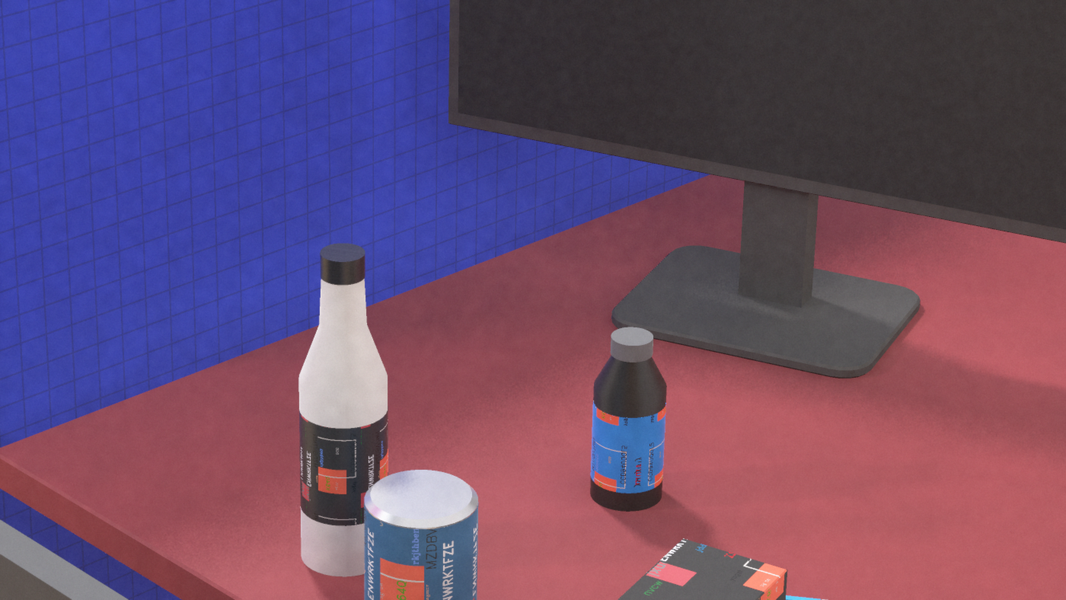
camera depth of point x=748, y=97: 2.40 m
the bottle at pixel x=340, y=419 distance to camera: 2.03 m
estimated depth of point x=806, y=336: 2.41 m
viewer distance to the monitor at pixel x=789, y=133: 2.39 m
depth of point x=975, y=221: 2.36 m
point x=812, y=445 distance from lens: 2.27 m
